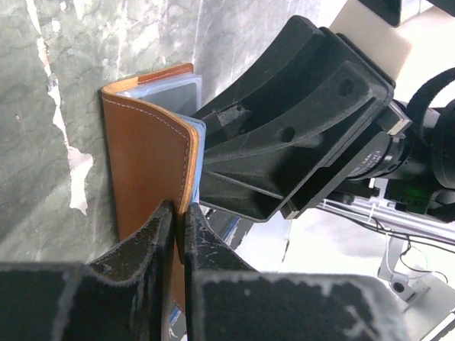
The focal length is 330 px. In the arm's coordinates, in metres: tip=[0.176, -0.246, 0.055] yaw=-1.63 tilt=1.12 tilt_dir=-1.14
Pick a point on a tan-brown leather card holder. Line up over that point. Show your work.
Tan-brown leather card holder: at (153, 142)
Where the gripper would land: (136, 192)
Offset right in the picture ≈ 0.000 m
Offset up in the picture ≈ 0.028 m
Picture right, in the arm's axes = (cos(yaw), sin(yaw)) = (cos(-1.63), sin(-1.63)) = (-0.059, -0.998)
Picture up, in the arm's axes = (-sin(yaw), cos(yaw)) = (0.998, -0.059)
Move = offset right · picture right + offset up · picture up = 0.000 · (-0.059, -0.998) + 0.028 · (0.998, -0.059) = (0.028, -0.002) m
Target = tip + move = (0.176, -0.246) + (0.028, -0.002) = (0.204, -0.248) m
Length of the move = √(0.028² + (-0.002)²) = 0.028 m
Lined up before moving (within 0.02 m)? 0.028 ≥ 0.02, so no
